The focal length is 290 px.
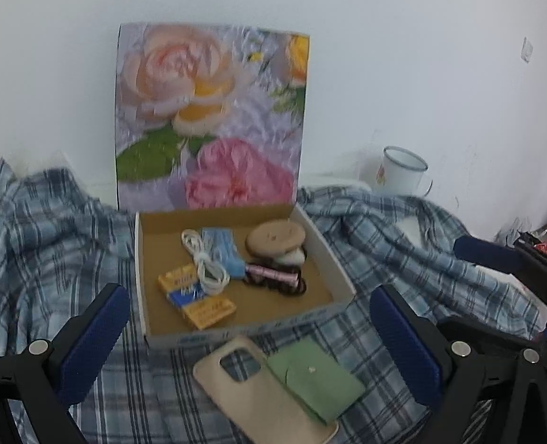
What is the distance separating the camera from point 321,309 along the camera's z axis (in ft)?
1.028

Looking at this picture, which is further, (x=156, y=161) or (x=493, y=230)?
(x=493, y=230)

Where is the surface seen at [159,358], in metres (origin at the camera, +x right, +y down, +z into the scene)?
(-0.112, 0.142, 0.257)

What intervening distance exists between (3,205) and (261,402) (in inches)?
16.45

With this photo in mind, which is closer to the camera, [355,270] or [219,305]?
[219,305]

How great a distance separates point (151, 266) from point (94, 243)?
92 millimetres

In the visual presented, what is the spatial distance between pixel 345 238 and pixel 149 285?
0.300m

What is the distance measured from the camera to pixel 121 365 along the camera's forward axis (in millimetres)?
242

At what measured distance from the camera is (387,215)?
0.522 meters

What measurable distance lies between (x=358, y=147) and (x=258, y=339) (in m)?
0.491

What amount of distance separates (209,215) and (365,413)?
0.323 metres

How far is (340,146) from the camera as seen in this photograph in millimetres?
615

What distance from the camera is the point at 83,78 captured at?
1.147ft

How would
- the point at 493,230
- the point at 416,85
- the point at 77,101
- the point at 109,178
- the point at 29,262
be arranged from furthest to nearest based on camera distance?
the point at 493,230 > the point at 416,85 > the point at 109,178 > the point at 77,101 > the point at 29,262

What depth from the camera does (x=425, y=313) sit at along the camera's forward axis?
0.356 meters

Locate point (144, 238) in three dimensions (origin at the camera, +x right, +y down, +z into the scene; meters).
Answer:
(-0.176, 0.024, 0.371)

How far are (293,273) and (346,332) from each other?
0.100 metres

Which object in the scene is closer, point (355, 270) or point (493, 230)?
point (355, 270)

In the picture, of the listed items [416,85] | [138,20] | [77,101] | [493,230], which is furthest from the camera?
[493,230]

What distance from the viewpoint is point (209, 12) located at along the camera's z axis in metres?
0.362

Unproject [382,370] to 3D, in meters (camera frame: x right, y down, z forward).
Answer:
(0.127, 0.171, 0.287)

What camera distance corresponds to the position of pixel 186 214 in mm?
385

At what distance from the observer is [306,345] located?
302 millimetres
